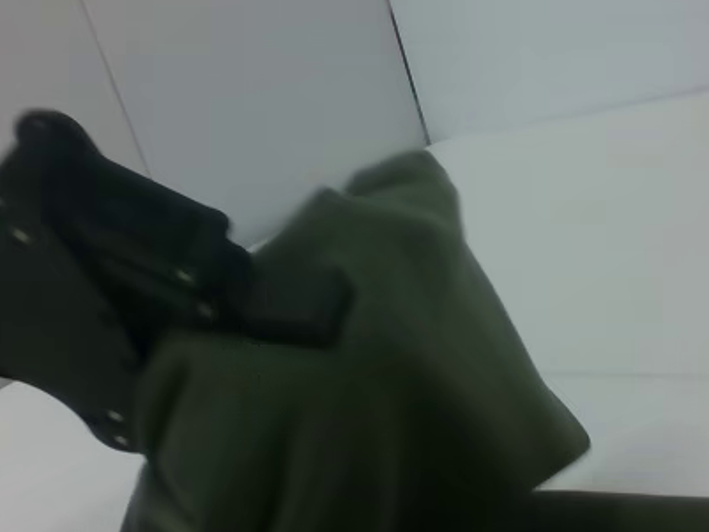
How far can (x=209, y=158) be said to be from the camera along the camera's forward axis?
1.078m

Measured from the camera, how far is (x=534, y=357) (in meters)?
0.576

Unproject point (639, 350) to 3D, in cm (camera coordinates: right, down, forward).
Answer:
(14.3, 4.3, 54.2)

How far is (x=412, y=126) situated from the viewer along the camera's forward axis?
1.289m

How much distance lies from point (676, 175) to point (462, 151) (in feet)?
1.314

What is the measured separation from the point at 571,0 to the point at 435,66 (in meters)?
0.194

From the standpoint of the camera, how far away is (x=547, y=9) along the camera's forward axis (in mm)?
1135

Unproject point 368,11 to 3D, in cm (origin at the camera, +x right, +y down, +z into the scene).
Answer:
(1.6, -28.9, 123.5)

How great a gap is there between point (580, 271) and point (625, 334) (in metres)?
0.127

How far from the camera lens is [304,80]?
116.9 centimetres

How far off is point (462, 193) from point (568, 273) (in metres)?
0.331

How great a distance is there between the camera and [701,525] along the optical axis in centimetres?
37.9

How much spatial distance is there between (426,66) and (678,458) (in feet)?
2.922

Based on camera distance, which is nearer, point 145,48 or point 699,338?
point 699,338

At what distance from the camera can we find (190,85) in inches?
41.77

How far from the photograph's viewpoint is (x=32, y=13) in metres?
0.941

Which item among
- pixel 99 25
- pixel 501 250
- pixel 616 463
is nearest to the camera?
pixel 616 463

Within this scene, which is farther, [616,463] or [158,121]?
[158,121]

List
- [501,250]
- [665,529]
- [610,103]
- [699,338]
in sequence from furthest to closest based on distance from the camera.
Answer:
[610,103] → [501,250] → [699,338] → [665,529]

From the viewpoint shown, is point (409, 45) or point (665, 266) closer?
point (665, 266)

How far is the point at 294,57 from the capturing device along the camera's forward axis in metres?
1.159

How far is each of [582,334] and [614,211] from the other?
0.229m

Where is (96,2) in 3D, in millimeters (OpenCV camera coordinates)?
(-235, -239, 988)
